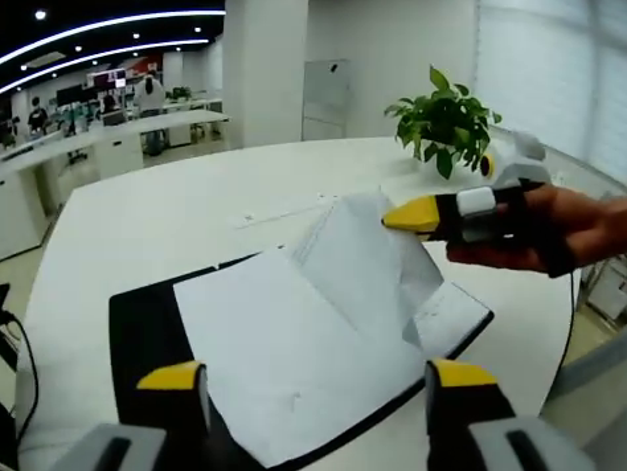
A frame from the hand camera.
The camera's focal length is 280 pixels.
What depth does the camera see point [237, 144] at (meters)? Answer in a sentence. I'd estimate 2.85m.
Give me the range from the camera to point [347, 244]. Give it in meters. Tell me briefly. 0.24m.
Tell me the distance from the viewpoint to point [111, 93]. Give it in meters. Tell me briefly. Approximately 3.34m.
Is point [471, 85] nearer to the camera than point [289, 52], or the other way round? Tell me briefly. Should be point [471, 85].
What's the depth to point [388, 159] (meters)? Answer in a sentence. I'd estimate 1.06m.
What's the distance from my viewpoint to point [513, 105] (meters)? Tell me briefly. Estimated at 1.72m.
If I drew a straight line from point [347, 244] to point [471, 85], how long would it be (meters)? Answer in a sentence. I'd say 2.60m.
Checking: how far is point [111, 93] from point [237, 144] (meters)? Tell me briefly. ~3.00m
